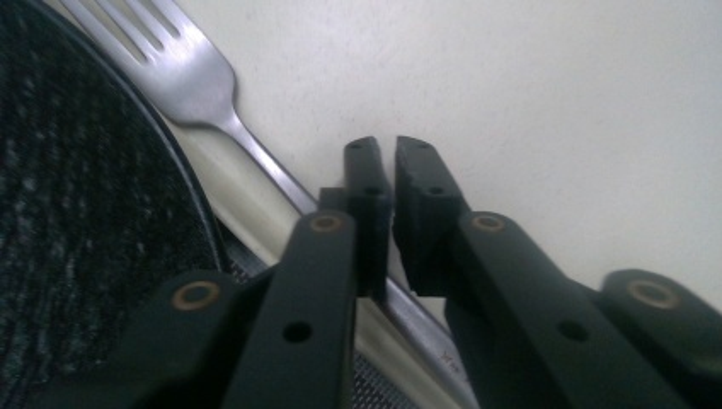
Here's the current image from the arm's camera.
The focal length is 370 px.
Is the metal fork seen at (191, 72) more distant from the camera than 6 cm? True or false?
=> True
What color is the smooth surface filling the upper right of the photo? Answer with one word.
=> White
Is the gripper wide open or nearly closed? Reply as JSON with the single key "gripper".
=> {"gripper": "nearly closed"}
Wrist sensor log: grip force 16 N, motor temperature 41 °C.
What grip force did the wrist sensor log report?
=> The grip force was 16 N.
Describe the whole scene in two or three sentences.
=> A silver metal fork lies diagonally on a smooth whitish surface, with its tines toward the upper left. A dark, speckled object with a curved rim fills the left side. The black fingers of a gripper reach in from the bottom, over the fork's handle.
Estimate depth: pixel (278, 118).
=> It's about 10.7 cm away.
